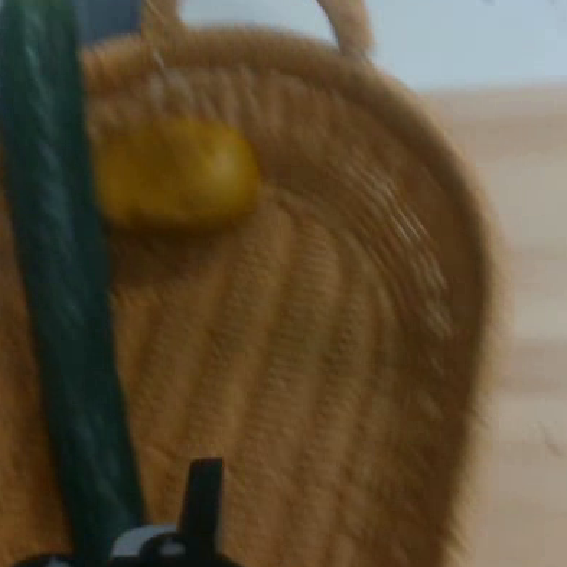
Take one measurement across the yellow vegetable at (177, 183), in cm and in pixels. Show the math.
Real size ≈ 5.2 cm
Opposite edges: (172, 118), (182, 230)
Apparent size = sqrt((182 - 172)^2 + (230 - 118)^2) = 112 px
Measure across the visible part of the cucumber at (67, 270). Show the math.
Real size ≈ 3.4 cm
Opposite edges: (23, 277), (106, 265)
Apparent size = sqrt((106 - 23)^2 + (277 - 265)^2) = 84 px
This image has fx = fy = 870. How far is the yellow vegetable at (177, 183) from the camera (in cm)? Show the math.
Distance from the camera = focal length * real size / apparent size = 870 * 5.2 / 112 = 40.4 cm
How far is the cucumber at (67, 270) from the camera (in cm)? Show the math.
Distance from the camera = focal length * real size / apparent size = 870 * 3.4 / 84 = 35.2 cm
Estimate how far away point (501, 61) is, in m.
0.46
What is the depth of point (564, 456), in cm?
38.0
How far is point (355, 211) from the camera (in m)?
0.42
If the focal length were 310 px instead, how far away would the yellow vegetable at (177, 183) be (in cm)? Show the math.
Distance from the camera = focal length * real size / apparent size = 310 * 5.2 / 112 = 14.4 cm
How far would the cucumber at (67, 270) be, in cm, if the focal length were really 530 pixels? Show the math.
Distance from the camera = focal length * real size / apparent size = 530 * 3.4 / 84 = 21.5 cm
